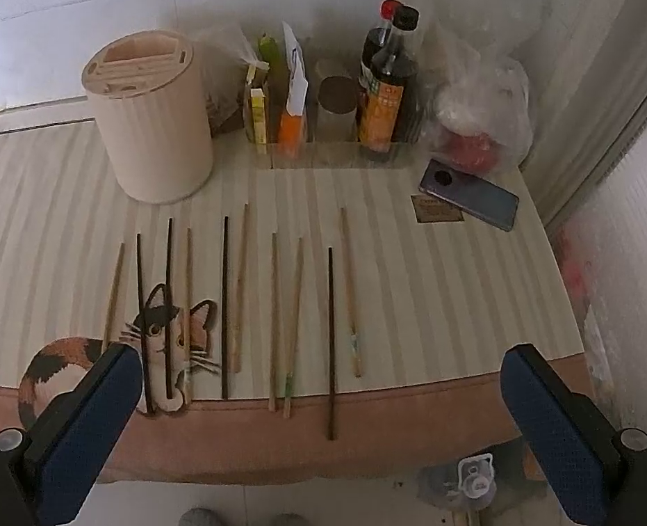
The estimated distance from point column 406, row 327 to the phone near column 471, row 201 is 22 cm.
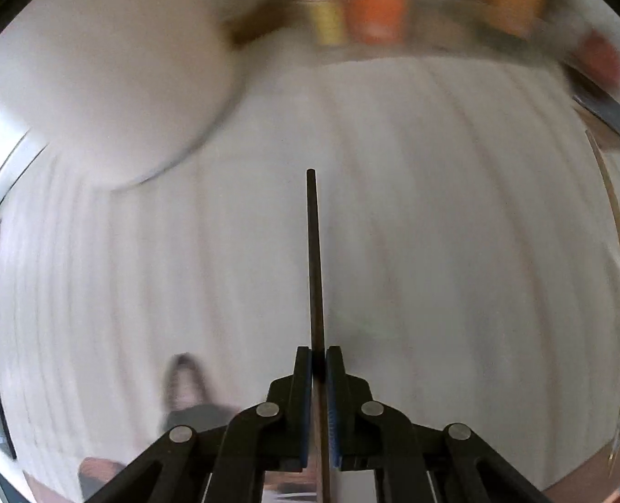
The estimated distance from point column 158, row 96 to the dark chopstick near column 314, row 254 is 20 cm.
